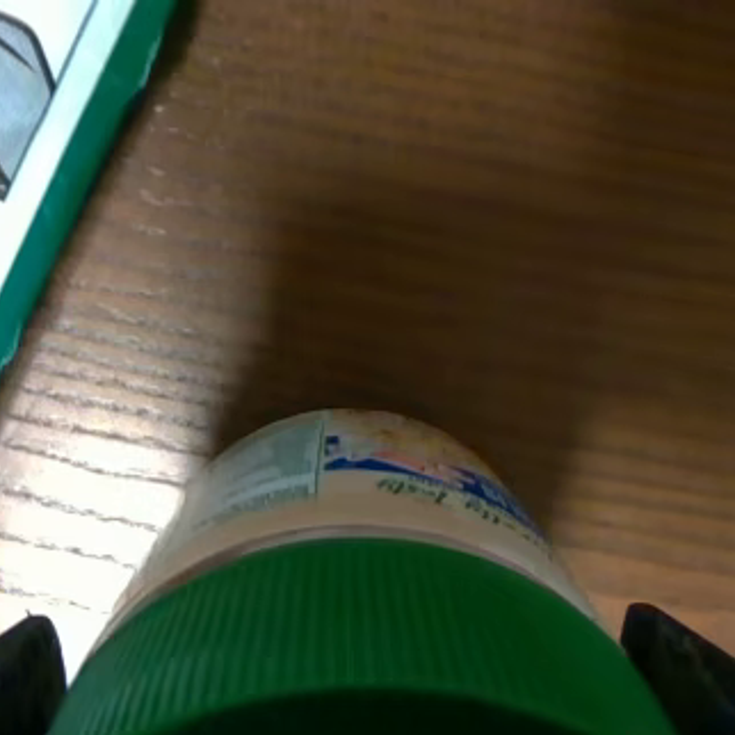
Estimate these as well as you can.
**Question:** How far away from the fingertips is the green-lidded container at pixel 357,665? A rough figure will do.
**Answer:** 4cm

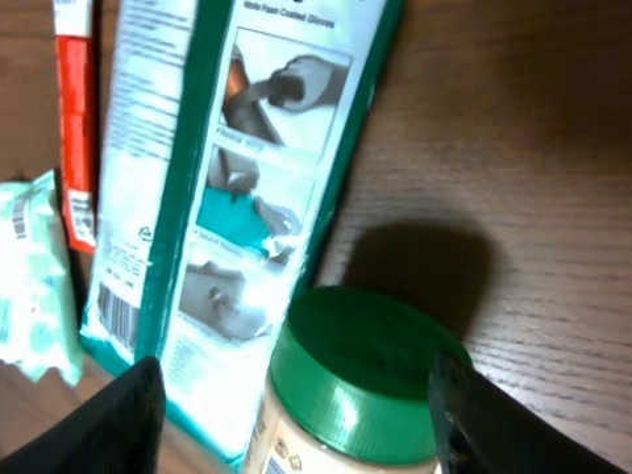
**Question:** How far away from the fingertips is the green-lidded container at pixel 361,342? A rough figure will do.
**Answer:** 5cm

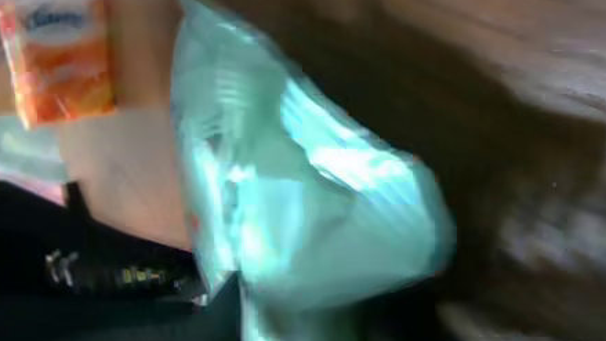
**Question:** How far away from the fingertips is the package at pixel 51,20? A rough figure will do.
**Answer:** 21cm

